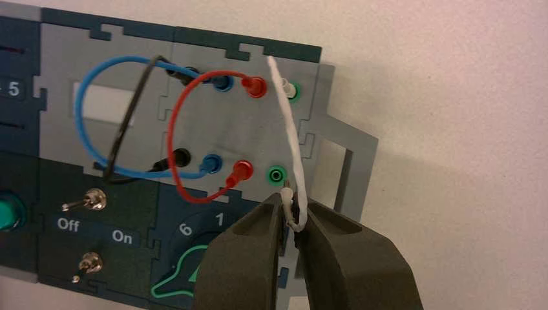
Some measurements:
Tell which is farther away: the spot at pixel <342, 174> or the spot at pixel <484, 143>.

the spot at pixel <484, 143>

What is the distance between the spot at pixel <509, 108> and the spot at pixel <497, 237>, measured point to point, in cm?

12.3 centimetres

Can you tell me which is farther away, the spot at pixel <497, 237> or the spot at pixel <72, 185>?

the spot at pixel <497, 237>

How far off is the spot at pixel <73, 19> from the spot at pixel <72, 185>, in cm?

12.0 centimetres

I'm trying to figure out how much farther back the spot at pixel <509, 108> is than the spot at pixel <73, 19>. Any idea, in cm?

5.3 centimetres

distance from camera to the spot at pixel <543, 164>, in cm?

24.7 centimetres

